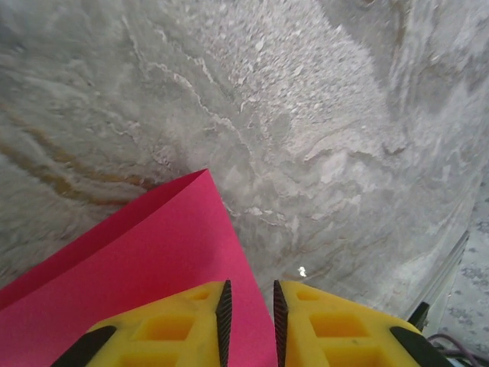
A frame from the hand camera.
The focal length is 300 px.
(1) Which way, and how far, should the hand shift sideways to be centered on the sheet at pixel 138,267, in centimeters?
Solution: left by 3.4 centimeters
